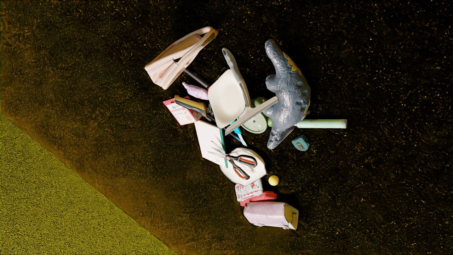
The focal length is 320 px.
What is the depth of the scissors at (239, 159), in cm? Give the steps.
Edge pixels: (211, 141), (255, 159)
Real size across the line of sight: about 18.9 cm
Size in pixels = sqrt((255 - 211)^2 + (159 - 141)^2) = 48 px
Distance = focal length * real size / size in pixels = 320 * 18.9 / 48 = 126.0 cm
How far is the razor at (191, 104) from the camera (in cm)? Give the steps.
Edge pixels: (174, 96), (208, 112)
Real size across the line of sight: about 14.1 cm
Size in pixels = sqrt((208 - 174)^2 + (112 - 96)^2) = 38 px
Distance = focal length * real size / size in pixels = 320 * 14.1 / 38 = 118.7 cm
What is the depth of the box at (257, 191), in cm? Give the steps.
Edge pixels: (237, 200), (273, 192)
Real size across the line of sight: about 16.7 cm
Size in pixels = sqrt((273 - 237)^2 + (200 - 192)^2) = 37 px
Distance = focal length * real size / size in pixels = 320 * 16.7 / 37 = 144.4 cm
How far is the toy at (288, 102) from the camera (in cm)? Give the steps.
Edge pixels: (273, 39), (271, 149)
Real size across the line of sight: about 31.7 cm
Size in pixels = sqrt((273 - 271)^2 + (149 - 39)^2) = 110 px
Distance = focal length * real size / size in pixels = 320 * 31.7 / 110 = 92.2 cm
